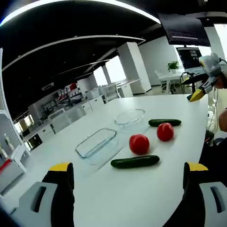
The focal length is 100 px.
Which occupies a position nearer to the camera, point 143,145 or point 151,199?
point 151,199

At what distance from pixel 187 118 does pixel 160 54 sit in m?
4.648

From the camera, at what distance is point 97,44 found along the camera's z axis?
10.578ft

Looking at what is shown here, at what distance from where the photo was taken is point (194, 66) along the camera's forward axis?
2.013 feet

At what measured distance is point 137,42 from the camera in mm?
3856

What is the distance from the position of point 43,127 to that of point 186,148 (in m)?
2.721

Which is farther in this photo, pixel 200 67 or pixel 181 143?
pixel 200 67

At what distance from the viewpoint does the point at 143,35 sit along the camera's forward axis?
3254 mm

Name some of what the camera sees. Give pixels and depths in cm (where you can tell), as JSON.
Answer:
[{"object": "cucumber", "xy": [134, 162], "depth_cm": 27.4}, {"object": "rectangular glass container", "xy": [97, 143]}, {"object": "white worktop", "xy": [129, 198], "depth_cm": 18.5}]

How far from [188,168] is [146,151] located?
26.1 cm

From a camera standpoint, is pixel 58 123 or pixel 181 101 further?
pixel 58 123

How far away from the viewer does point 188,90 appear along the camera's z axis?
230.1 cm

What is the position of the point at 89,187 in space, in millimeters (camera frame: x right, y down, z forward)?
(-92, 243, 260)

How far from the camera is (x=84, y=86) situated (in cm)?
639.6

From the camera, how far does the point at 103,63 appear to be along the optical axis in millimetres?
5724

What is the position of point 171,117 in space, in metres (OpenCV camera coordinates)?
(0.294, 0.020, 0.451)

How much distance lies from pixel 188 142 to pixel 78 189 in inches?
16.73

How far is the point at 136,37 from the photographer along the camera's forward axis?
3.320 meters
